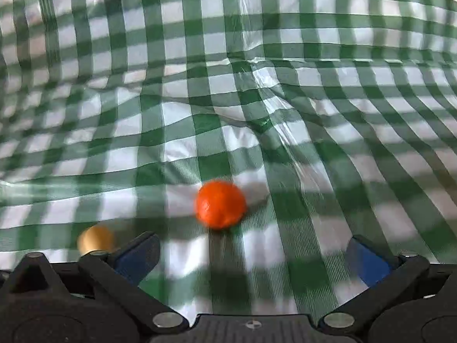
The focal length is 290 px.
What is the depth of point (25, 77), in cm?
36.7
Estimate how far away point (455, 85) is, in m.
0.397
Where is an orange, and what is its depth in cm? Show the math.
Position in the image: (219, 202)
Edges: (199, 191), (240, 219)
Size in the image = sqrt((240 - 199)^2 + (219 - 191)^2) = 50 px
True size ≈ 3.7 cm
Distance = focal length * true size / size in the image = 290 * 3.7 / 50 = 21.5 cm
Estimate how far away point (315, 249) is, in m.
0.197
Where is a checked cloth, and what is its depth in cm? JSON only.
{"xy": [325, 60], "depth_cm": 42.0}
